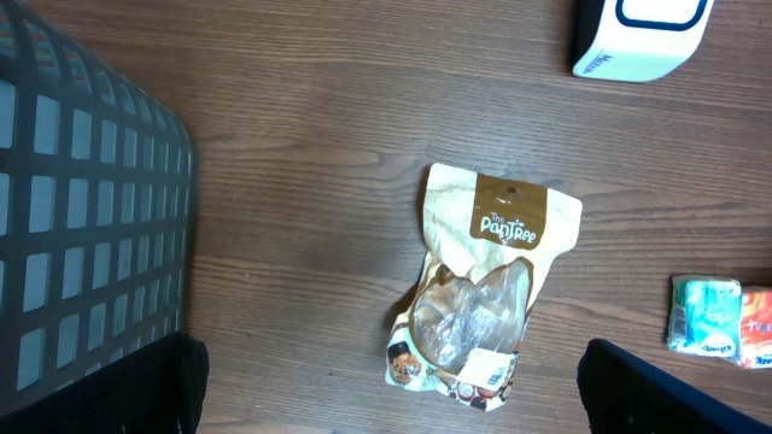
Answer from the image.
Question: If a marble started at the grey basket near <98, 156> and rolled straight toward the right edge of the photo, would it cross the photo's centre line?
(A) yes
(B) no
Answer: (A)

Question: If a pan meant to centre the grey basket near <98, 156> went the right way but far too far, which edge of the view would the grey basket near <98, 156> drift toward, right or left?
(A) right
(B) left
Answer: (A)

